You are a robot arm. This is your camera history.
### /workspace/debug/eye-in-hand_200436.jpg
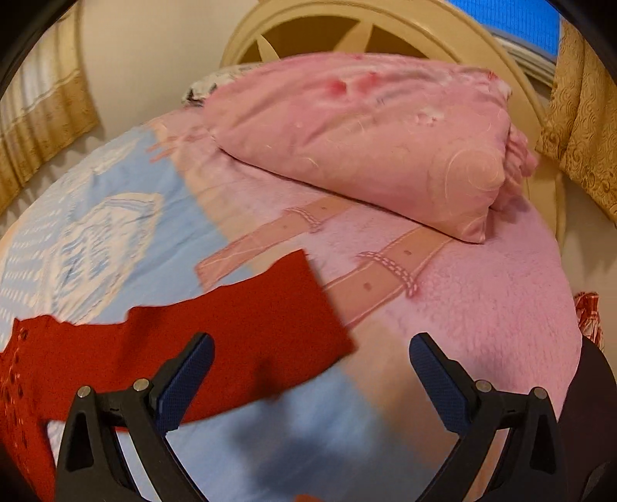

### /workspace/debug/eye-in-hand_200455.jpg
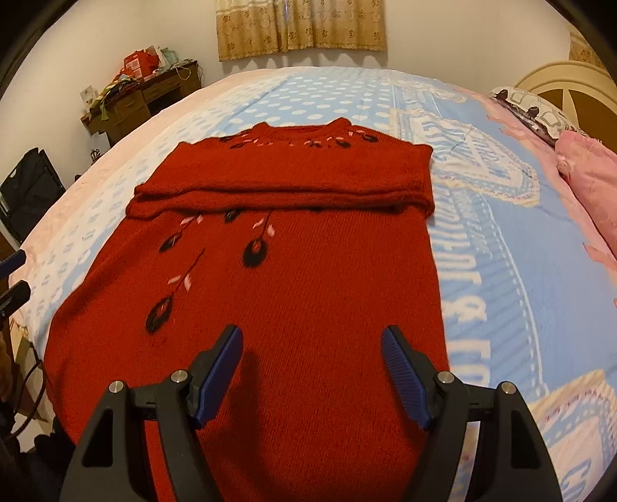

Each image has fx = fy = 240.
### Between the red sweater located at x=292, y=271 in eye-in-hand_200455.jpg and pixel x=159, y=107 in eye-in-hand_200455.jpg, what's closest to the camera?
The red sweater located at x=292, y=271 in eye-in-hand_200455.jpg

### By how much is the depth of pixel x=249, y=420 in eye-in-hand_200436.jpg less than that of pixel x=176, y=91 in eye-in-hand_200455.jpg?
1372 millimetres

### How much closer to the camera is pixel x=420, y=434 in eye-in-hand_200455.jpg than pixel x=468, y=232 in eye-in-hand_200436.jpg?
124 millimetres

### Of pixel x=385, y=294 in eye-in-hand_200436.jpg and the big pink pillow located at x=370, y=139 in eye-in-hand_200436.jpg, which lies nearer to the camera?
Pixel x=385, y=294 in eye-in-hand_200436.jpg

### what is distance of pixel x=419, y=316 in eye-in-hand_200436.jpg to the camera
165 millimetres

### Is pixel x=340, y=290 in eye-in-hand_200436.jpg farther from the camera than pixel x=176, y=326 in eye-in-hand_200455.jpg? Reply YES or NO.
YES

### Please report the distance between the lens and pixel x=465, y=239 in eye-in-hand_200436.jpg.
219 millimetres

